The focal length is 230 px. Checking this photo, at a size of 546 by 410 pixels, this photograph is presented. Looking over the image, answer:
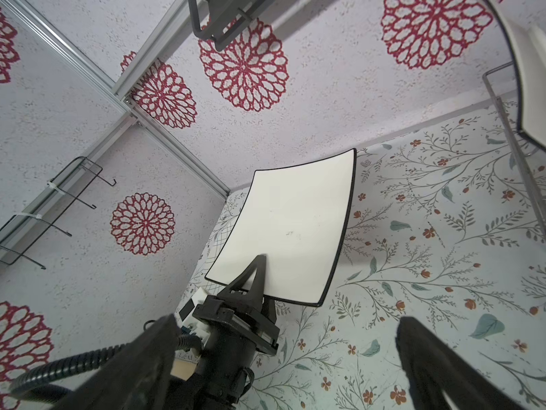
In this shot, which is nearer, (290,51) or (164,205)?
(290,51)

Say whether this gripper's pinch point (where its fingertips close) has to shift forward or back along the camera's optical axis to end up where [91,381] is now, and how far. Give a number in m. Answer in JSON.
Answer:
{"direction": "back", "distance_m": 0.029}

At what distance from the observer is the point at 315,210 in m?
0.330

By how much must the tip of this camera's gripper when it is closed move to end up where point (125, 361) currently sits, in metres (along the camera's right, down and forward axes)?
(-0.050, -0.005, -0.022)

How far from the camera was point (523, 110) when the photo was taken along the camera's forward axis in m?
0.117

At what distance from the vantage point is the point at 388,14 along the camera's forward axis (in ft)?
1.224

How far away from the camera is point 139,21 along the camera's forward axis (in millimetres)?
510

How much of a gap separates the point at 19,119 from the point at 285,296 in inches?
26.99

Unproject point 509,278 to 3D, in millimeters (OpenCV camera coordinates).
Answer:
(272, 79, 245)

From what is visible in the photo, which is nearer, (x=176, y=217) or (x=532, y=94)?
(x=532, y=94)

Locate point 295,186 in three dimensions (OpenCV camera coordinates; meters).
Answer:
(0.038, -0.029, 0.380)

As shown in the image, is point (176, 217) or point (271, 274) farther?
point (176, 217)

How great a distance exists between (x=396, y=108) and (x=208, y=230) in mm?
681

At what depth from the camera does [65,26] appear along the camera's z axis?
0.575 meters

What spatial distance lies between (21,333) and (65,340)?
7.4 centimetres

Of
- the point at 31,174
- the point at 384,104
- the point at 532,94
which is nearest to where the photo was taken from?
the point at 532,94

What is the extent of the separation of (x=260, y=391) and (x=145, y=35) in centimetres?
70.3

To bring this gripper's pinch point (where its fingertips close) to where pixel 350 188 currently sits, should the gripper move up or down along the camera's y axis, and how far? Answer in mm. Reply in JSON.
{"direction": "up", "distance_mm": 70}

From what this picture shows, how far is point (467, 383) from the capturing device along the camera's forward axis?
0.059 meters

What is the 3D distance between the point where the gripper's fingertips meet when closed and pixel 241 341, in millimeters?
194

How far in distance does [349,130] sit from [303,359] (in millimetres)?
470

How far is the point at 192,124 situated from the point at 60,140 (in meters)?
0.304

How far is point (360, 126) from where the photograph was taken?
545 mm

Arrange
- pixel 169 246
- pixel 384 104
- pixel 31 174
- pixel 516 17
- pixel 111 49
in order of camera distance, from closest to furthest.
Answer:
pixel 516 17 → pixel 384 104 → pixel 31 174 → pixel 111 49 → pixel 169 246

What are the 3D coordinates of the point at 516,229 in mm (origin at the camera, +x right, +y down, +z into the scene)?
(303, 28, 263)

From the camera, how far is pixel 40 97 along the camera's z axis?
1.872 feet

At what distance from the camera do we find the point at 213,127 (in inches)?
27.06
